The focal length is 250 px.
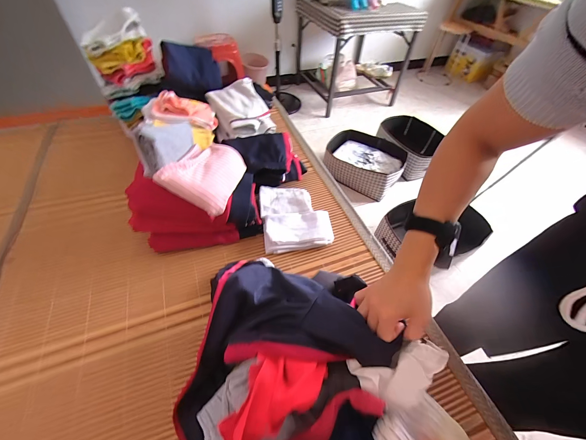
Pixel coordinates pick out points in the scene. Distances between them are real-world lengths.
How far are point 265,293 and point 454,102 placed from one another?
2633mm

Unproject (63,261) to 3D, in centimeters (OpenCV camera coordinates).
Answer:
(-55.8, 10.2, 61.5)

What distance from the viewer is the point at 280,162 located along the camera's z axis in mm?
747

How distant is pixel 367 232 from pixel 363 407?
47.9cm

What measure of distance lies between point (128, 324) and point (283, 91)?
7.714 ft

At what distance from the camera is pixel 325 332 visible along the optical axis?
342 mm

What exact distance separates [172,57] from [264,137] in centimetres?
44.5

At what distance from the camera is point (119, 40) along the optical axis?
0.848 m

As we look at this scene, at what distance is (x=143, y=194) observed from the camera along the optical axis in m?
0.545

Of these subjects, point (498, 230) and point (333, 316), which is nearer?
point (333, 316)

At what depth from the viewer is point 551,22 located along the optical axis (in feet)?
0.678

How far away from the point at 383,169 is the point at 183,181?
1.269 m

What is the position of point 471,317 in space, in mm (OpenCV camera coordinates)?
(465, 255, 660)

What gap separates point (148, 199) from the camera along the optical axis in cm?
54.6

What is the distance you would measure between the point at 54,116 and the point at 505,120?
66.52 inches

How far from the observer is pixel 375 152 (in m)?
1.568

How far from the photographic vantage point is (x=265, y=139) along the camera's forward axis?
814mm

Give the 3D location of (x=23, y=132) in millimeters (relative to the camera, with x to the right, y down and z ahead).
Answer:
(-978, -316, 917)

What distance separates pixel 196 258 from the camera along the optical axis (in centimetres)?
63.7

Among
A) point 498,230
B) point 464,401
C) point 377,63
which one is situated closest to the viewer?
point 464,401

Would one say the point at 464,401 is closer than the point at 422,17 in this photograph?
Yes

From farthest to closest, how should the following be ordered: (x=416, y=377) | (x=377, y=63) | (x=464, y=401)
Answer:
(x=377, y=63), (x=464, y=401), (x=416, y=377)

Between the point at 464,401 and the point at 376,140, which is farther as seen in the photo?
the point at 376,140
